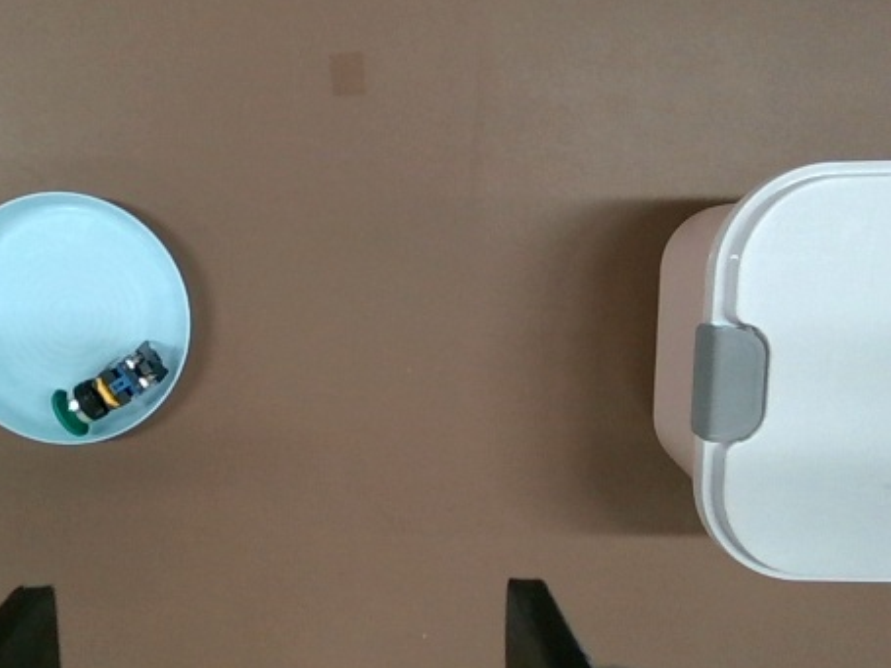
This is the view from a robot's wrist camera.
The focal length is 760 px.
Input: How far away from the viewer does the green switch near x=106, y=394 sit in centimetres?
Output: 53.5 centimetres.
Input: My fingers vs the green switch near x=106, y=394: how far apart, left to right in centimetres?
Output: Left 15.2 centimetres.
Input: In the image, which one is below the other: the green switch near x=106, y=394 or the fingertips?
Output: The fingertips.
